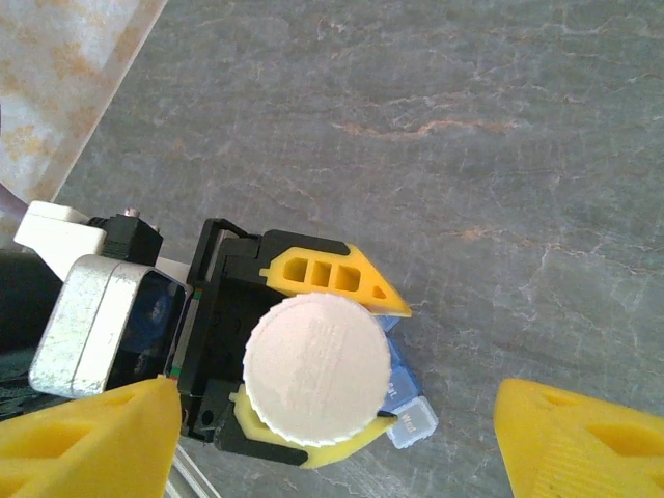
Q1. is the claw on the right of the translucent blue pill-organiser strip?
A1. No.

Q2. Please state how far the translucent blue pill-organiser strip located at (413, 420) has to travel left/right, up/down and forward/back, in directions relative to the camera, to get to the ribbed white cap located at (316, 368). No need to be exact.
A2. 68 mm to the left; 110 mm up; 221 mm back.

